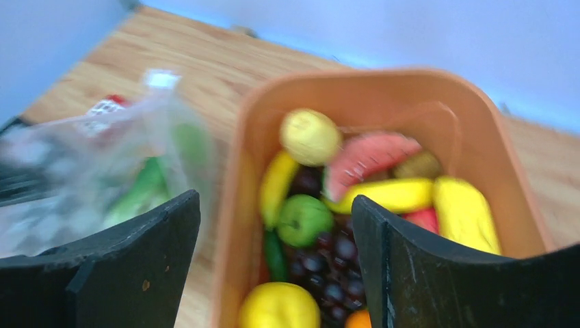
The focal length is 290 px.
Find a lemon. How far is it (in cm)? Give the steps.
Pixel: (279, 307)
Edges: (243, 305), (317, 305)
Apparent size = 317 - 243 = 74 px
Real size ≈ 7.2 cm
Distance = focal length * real size / apparent size = 290 * 7.2 / 74 = 28.2 cm
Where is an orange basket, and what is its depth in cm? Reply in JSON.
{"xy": [235, 206], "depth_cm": 29.0}
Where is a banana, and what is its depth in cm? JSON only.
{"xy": [390, 195], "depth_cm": 34.6}
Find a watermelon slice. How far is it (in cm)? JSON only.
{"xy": [365, 161], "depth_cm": 38.9}
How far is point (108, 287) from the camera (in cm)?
7.3
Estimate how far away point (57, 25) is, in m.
0.643
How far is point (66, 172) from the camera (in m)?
0.196
